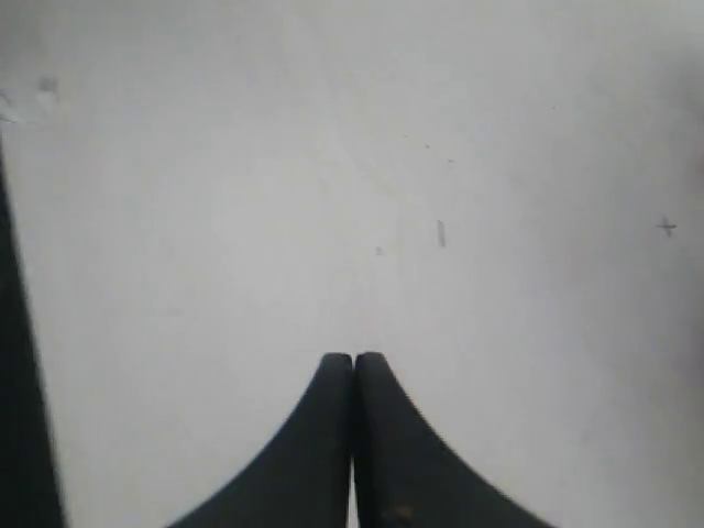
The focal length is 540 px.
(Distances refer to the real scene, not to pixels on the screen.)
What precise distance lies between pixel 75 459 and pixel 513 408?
21.3 centimetres

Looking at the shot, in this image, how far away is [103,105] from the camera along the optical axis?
31.4cm

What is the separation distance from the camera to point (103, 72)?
0.319 m

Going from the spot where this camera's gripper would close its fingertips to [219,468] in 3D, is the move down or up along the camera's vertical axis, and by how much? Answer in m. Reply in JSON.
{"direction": "down", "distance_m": 0.074}

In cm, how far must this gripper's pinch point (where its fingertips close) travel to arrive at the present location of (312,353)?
15.2

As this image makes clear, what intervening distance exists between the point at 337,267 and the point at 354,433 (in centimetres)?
17.8

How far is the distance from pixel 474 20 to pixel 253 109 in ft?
0.435

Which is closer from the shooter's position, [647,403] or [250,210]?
[647,403]

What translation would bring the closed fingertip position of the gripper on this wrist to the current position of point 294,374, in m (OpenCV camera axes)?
(-0.029, 0.031, 0.147)

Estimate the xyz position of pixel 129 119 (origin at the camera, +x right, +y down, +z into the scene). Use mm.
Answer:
(-126, -70, 311)

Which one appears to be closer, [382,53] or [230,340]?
[230,340]

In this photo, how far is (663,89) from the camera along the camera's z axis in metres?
0.281

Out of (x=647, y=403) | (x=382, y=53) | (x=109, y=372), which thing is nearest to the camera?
(x=647, y=403)

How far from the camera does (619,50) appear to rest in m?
0.289

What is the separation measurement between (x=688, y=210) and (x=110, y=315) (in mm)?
294

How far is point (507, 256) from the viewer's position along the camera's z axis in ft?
0.888

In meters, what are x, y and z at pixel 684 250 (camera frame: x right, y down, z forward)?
(0.160, 0.004, 0.262)

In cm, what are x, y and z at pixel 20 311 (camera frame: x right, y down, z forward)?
(-17.4, 3.7, 29.0)

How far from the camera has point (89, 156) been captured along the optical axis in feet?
1.007

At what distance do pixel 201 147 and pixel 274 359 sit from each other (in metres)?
0.123

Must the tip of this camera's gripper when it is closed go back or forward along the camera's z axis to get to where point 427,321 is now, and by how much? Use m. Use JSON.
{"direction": "forward", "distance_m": 0.148}

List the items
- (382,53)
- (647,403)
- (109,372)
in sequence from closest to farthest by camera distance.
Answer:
(647,403), (109,372), (382,53)

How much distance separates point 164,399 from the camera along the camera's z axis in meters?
0.270

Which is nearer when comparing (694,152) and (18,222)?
(694,152)

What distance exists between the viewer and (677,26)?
0.945ft

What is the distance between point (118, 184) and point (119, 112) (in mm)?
44

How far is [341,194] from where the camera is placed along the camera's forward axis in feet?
0.943
